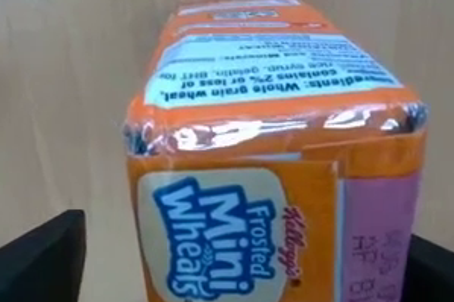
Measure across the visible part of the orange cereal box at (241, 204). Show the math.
Real size ≈ 3.9 cm
Edges: (132, 204), (415, 204)
Size in the image = 415 − 132 = 283 px
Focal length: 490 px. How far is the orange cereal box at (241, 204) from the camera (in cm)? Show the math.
Distance = focal length × real size ÷ size in the image = 490 × 3.9 ÷ 283 = 6.8 cm
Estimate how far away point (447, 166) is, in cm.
19.7
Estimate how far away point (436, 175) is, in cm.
19.8
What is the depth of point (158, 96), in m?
0.07
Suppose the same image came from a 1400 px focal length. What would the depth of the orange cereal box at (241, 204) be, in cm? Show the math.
Distance = focal length × real size ÷ size in the image = 1400 × 3.9 ÷ 283 = 19.3 cm
